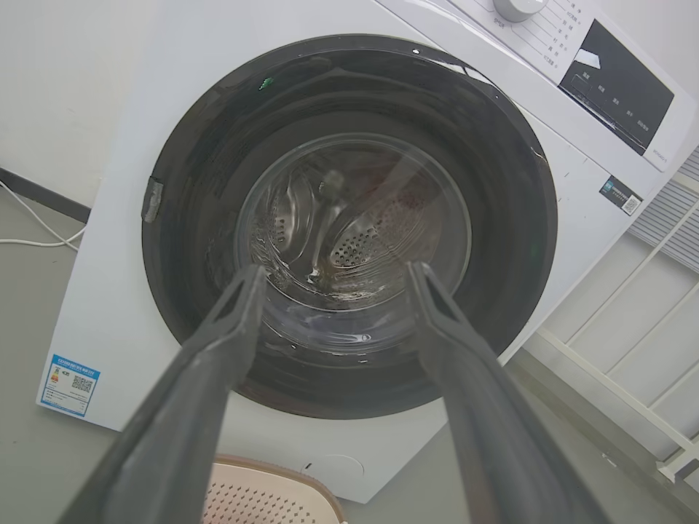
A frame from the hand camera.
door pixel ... (183, 239)
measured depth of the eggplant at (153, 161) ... eggplant not found
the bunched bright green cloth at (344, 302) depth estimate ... no bunched bright green cloth in view
